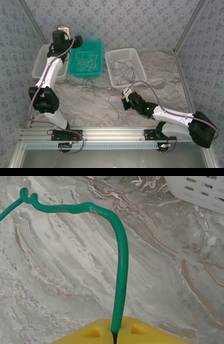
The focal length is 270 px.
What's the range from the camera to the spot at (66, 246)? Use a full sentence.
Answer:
The photo places the spot at (66, 246) at a depth of 21 cm.
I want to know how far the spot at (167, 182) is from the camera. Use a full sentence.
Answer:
The spot at (167, 182) appears at a camera distance of 19 cm.
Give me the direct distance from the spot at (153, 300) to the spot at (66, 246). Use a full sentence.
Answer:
A string stretched from the spot at (153, 300) to the spot at (66, 246) would measure 8 cm.
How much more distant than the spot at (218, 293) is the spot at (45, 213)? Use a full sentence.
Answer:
The range offset of the spot at (45, 213) beyond the spot at (218, 293) is 3 cm.
